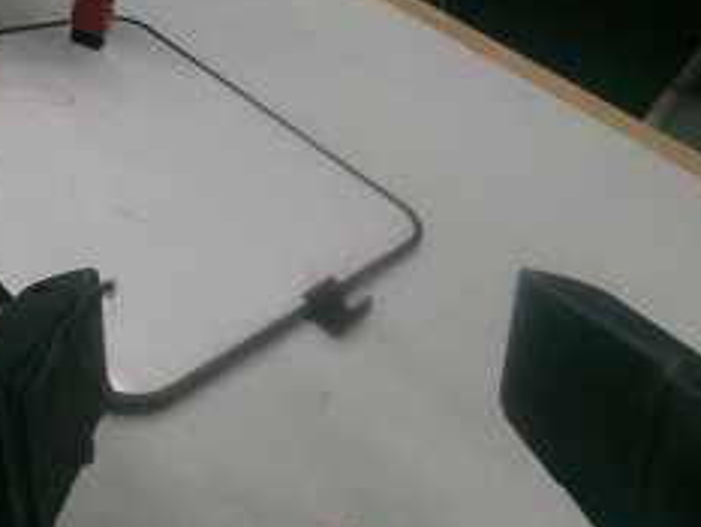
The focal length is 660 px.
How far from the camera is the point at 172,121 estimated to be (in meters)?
0.274

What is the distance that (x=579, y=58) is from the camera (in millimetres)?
1743

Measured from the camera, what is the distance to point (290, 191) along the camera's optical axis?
26.2 cm

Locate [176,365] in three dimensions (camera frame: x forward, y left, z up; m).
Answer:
(0.179, 0.049, -0.029)

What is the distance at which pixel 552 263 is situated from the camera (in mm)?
293

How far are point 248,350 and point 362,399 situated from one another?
38mm

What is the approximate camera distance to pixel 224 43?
355mm

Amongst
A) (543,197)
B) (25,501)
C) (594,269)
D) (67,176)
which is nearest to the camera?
(25,501)

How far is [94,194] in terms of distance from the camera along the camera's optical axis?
22.3cm

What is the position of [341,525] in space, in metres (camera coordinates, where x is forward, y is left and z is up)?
(0.165, 0.002, -0.067)

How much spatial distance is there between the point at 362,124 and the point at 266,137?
0.210ft

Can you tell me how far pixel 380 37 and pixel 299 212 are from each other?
0.720ft

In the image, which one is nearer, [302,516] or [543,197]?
[302,516]

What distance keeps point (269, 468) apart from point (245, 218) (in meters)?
0.101

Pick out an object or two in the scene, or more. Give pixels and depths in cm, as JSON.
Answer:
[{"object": "small black clip", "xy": [338, 305], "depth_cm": 21.9}]

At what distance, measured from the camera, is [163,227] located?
0.728 feet

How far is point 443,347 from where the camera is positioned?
0.752 ft

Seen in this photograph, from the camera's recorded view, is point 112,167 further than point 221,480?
Yes
